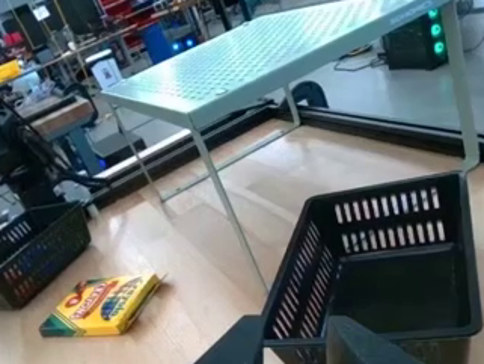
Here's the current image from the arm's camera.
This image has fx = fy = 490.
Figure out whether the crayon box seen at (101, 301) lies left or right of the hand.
left

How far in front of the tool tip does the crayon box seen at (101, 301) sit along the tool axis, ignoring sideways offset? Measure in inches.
12.2in

